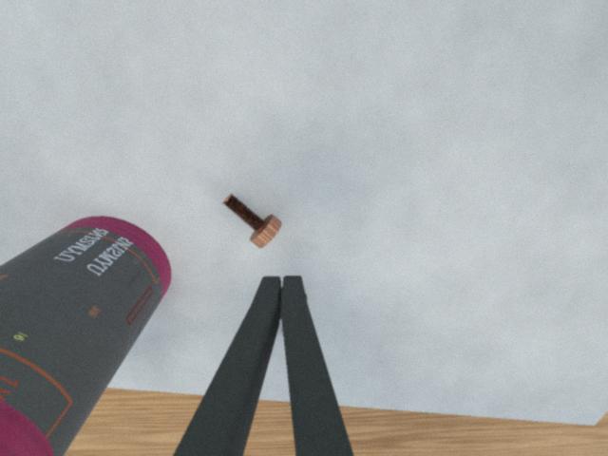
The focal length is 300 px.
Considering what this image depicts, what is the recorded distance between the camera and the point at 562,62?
5.57 inches

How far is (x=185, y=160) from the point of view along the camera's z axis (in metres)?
0.156

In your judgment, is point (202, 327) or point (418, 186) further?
point (202, 327)

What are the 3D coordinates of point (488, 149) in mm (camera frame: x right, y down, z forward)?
(98, -42, 158)

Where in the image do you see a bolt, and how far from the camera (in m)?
(256, 222), 0.159 m

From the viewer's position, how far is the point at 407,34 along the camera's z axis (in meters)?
0.135

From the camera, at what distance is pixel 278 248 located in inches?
7.10

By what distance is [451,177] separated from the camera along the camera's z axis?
164mm

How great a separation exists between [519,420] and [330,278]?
0.752ft

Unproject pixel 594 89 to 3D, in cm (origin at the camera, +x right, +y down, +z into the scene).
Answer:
(14.3, -6.8, 14.7)

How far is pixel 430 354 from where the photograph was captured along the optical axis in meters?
0.222

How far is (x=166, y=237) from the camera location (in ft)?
0.574

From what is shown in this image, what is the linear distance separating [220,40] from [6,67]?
100 millimetres

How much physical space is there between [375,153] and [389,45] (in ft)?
0.161

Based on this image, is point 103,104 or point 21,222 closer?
point 103,104

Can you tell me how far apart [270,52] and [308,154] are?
0.163 feet

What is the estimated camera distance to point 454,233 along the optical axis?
0.179 m

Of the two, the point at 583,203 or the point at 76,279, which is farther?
the point at 583,203
